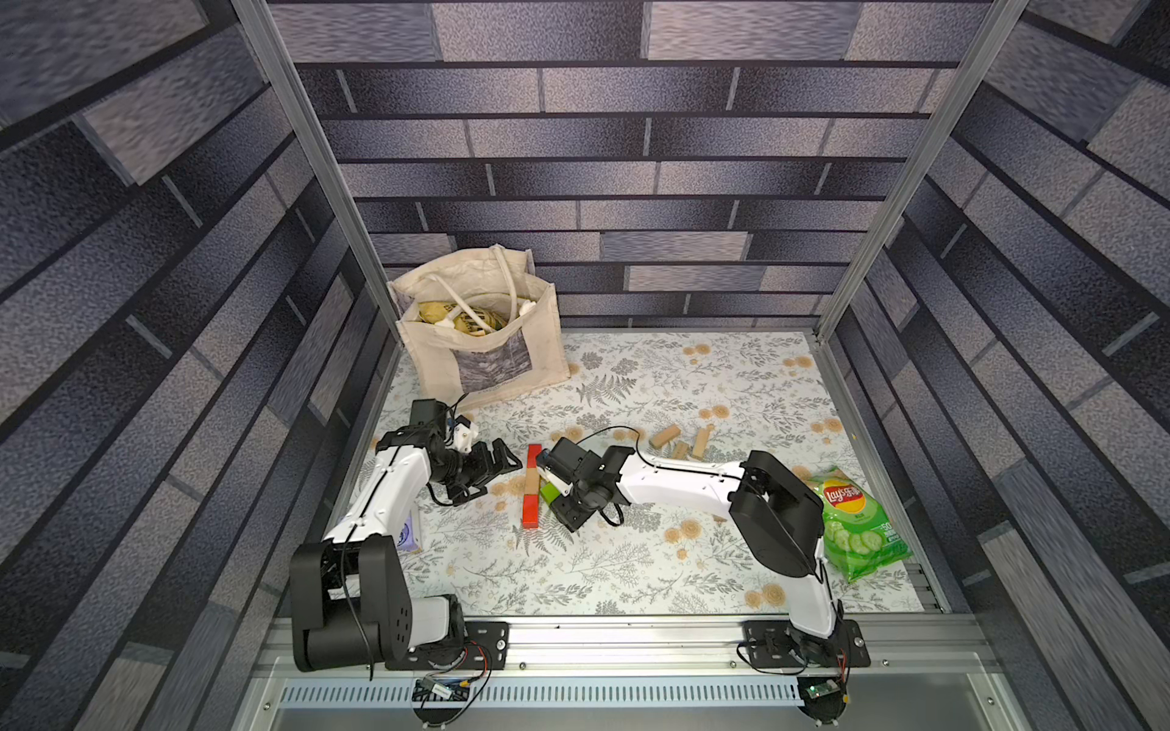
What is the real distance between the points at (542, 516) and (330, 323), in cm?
60.9
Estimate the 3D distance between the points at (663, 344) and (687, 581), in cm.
60.5
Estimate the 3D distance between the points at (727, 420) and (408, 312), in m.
0.75
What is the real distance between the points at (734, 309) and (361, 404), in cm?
100.9
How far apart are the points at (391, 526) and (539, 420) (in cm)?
57.7
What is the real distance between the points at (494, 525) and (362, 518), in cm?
44.9
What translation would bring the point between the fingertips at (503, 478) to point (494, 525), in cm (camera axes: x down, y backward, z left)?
10.4, -3.6, 2.6
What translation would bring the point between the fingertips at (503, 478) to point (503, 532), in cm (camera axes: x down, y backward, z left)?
11.4, -2.7, 0.5
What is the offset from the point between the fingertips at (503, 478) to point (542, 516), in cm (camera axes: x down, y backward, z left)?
9.0, -4.5, -7.1
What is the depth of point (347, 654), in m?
0.42
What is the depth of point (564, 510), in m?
0.79
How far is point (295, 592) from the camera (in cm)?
41.8
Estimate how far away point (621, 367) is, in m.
1.16
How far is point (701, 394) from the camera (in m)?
1.11
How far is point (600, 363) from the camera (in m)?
1.17
